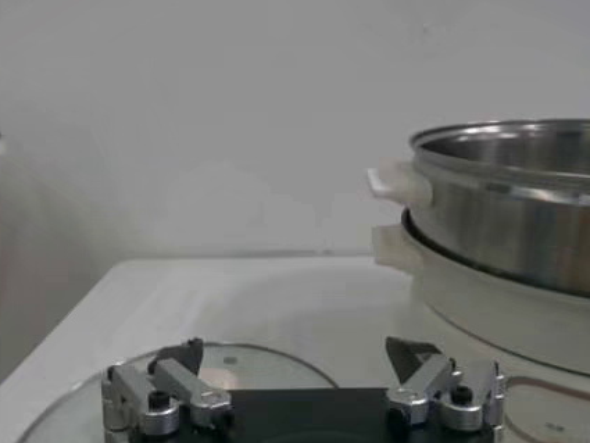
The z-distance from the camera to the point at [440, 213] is 35 centimeters.
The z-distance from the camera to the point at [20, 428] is 38 centimeters.
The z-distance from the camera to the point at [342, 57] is 64 centimeters.
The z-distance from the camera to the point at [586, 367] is 29 centimeters.
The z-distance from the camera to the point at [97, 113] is 68 centimeters.
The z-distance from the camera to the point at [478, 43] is 63 centimeters.
